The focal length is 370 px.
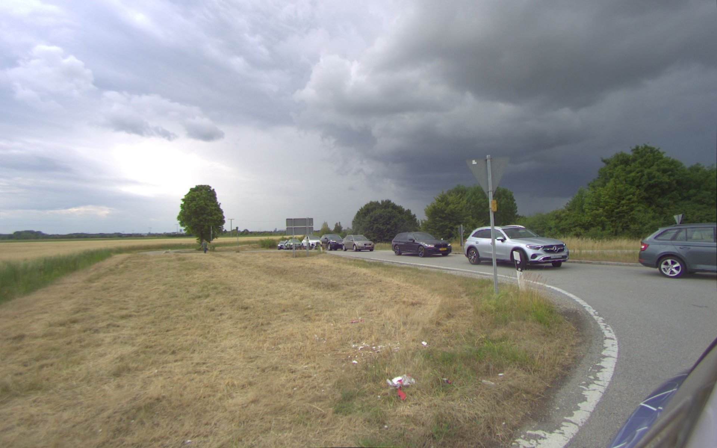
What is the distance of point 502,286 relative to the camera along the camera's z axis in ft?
30.3

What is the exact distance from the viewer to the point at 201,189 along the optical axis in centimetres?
4769

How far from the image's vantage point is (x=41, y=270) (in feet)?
52.6

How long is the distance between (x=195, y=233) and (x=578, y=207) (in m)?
45.6

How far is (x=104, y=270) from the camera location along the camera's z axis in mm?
18471

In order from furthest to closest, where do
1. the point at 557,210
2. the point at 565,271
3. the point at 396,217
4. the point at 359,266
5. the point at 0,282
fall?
1. the point at 396,217
2. the point at 557,210
3. the point at 359,266
4. the point at 565,271
5. the point at 0,282

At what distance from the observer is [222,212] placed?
50188 millimetres

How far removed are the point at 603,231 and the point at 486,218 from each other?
14.3m

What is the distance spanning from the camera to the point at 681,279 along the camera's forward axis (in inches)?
378

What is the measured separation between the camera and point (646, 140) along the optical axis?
38.6 m

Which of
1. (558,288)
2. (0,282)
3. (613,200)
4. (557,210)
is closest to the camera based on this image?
(558,288)

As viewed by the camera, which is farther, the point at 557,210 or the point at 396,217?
the point at 396,217

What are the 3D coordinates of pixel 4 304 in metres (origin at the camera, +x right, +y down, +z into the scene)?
(-8.65, 2.02, 9.18)

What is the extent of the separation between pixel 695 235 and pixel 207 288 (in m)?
14.6

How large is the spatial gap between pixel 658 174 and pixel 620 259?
30.4 metres

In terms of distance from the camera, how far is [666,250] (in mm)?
10543

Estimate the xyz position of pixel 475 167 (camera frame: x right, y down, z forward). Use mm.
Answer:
(2253, -921, 6842)

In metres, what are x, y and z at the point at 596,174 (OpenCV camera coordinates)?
(28.04, -4.98, 42.75)

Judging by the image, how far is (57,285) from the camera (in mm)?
12618

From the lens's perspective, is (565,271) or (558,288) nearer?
(558,288)

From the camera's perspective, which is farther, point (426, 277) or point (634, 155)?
point (634, 155)

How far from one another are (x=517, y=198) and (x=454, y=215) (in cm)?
1002

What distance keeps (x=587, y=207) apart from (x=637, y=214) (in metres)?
4.25
